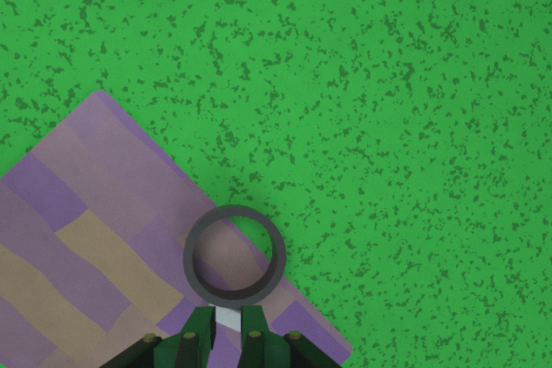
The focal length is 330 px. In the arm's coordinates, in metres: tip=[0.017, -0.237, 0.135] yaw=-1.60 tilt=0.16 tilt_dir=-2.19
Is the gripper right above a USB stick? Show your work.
USB stick: pixel (228, 317)
Spot straight below the gripper: (216, 249)
Gap right in the picture ≈ 0.010 m
Gap up in the picture ≈ -0.065 m
Picture right, in the arm's axes = (cos(yaw), sin(yaw)) = (cos(-1.60), sin(-1.60)) = (-0.029, -1.000)
Picture up, in the arm's axes = (-sin(yaw), cos(yaw)) = (1.000, -0.029)
Move = gap right * picture right + gap up * picture up = 0.010 * (-0.029, -1.000) + (-0.065) * (1.000, -0.029) = (-0.065, -0.008) m
New position = tip + move = (0.017, -0.237) + (-0.065, -0.008) = (-0.048, -0.245) m
Distance to move = sqrt((-0.065)^2 + (-0.008)^2) = 0.065 m
Lined up (within 0.02 m)? 0.065 >= 0.02, so no
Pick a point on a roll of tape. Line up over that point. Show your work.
Roll of tape: pixel (249, 291)
Spot straight below the gripper: (216, 249)
Gap right in the picture ≈ 0.029 m
Gap up in the picture ≈ -0.039 m
Picture right, in the arm's axes = (cos(yaw), sin(yaw)) = (cos(-1.60), sin(-1.60)) = (-0.029, -1.000)
Picture up, in the arm's axes = (-sin(yaw), cos(yaw)) = (1.000, -0.029)
Move = gap right * picture right + gap up * picture up = 0.029 * (-0.029, -1.000) + (-0.039) * (1.000, -0.029) = (-0.040, -0.028) m
New position = tip + move = (0.017, -0.237) + (-0.040, -0.028) = (-0.023, -0.265) m
Distance to move = sqrt((-0.040)^2 + (-0.028)^2) = 0.049 m
Lined up before the move (within 0.02 m)? 0.049 >= 0.02, so no
